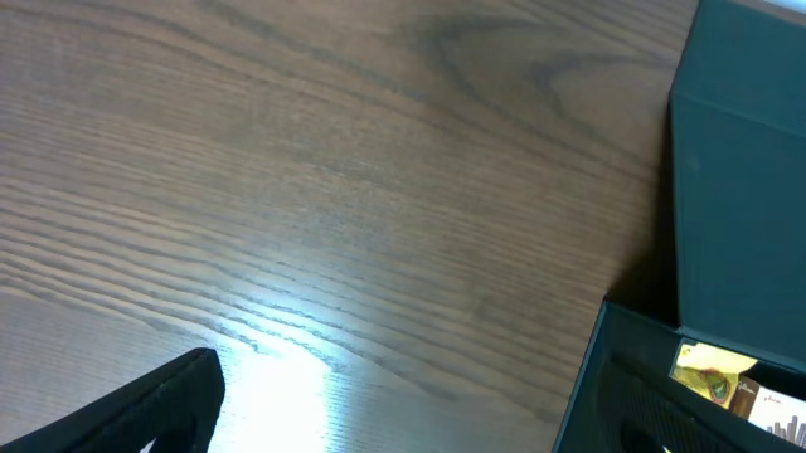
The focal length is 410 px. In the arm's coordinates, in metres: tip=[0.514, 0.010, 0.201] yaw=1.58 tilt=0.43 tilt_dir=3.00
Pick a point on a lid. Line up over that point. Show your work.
Lid: pixel (739, 79)
Going straight down, the gripper lands at: (385, 264)
Error right in the picture ≈ 0.267 m
Error up in the picture ≈ 0.142 m
Picture right, in the arm's axes = (cos(yaw), sin(yaw)) = (cos(1.58), sin(1.58)) = (-0.009, 1.000)
Picture up, in the arm's axes = (-sin(yaw), cos(yaw)) = (-1.000, -0.009)
Move = error right × picture right + error up × picture up = 0.267 × (-0.009, 1.000) + 0.142 × (-1.000, -0.009) = (-0.144, 0.266) m
Target = tip + move = (0.514, 0.010) + (-0.144, 0.266) = (0.370, 0.276) m
Distance to move = √((-0.144)² + 0.266²) = 0.302 m
Lined up to begin with (within 0.02 m)? 0.302 ≥ 0.02, so no
